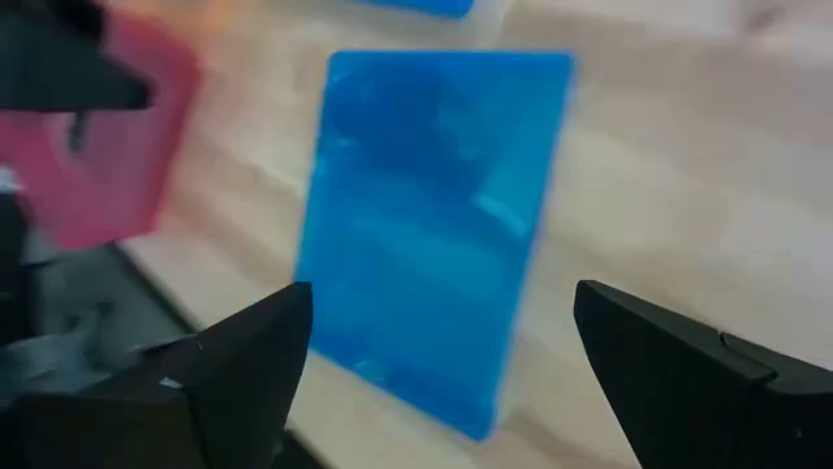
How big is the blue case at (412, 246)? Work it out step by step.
Actual size: about 17.4 cm
Endpoints: (382, 387), (454, 52)
Size in the image = sqrt((454 - 382)^2 + (387 - 52)^2) = 343 px
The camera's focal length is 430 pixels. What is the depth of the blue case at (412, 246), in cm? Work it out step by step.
Depth = focal length * actual size / size in the image = 430 * 17.4 / 343 = 21.8 cm
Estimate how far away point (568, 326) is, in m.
0.181
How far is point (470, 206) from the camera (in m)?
0.196
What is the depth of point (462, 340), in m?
0.198
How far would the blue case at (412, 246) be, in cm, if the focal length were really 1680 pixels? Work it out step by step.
Depth = focal length * actual size / size in the image = 1680 * 17.4 / 343 = 85.2 cm
